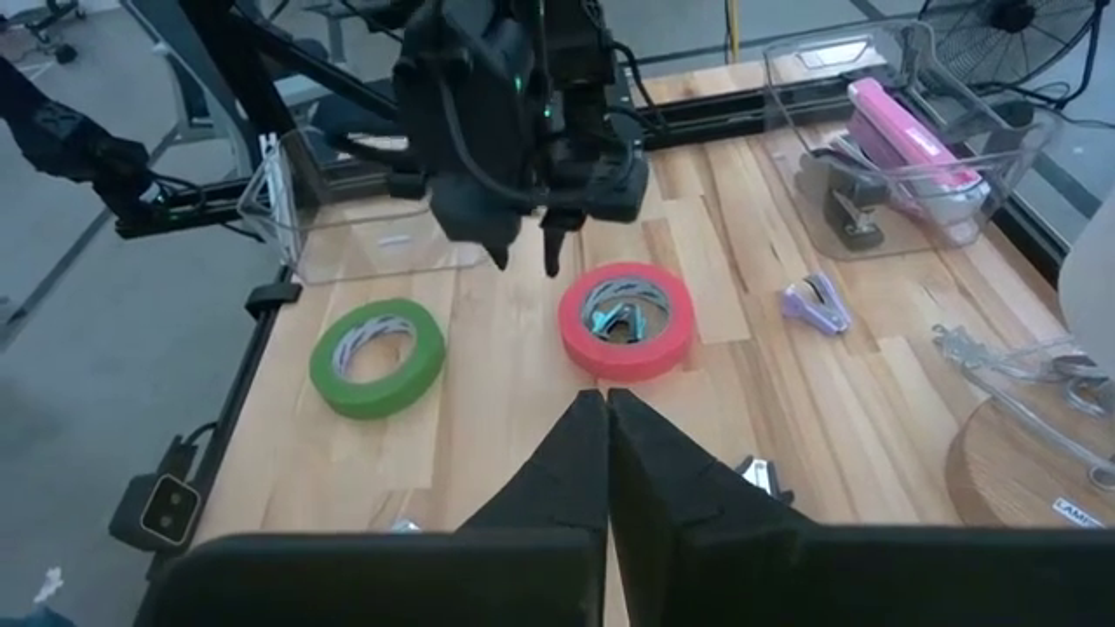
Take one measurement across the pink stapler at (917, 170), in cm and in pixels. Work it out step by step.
True size ≈ 15.9 cm
Opposite edges: (854, 113), (978, 226)
Size in pixels = sqrt((978 - 854)^2 + (226 - 113)^2) = 168 px
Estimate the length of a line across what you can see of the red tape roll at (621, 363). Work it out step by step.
True size ≈ 11.6 cm
Opposite edges: (560, 322), (694, 322)
Size in pixels = 694 - 560 = 134 px
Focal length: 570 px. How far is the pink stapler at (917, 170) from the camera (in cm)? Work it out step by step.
Distance from the camera = focal length * true size / size in pixels = 570 * 15.9 / 168 = 53.9 cm
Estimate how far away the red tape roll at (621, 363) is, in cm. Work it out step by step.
Distance from the camera = focal length * true size / size in pixels = 570 * 11.6 / 134 = 49.3 cm
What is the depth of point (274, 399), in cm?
52.9
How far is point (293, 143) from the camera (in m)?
0.669
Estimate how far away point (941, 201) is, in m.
0.493
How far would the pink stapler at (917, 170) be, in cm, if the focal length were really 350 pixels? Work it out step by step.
Distance from the camera = focal length * true size / size in pixels = 350 * 15.9 / 168 = 33.1 cm
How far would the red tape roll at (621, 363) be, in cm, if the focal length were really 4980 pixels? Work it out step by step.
Distance from the camera = focal length * true size / size in pixels = 4980 * 11.6 / 134 = 431.1 cm
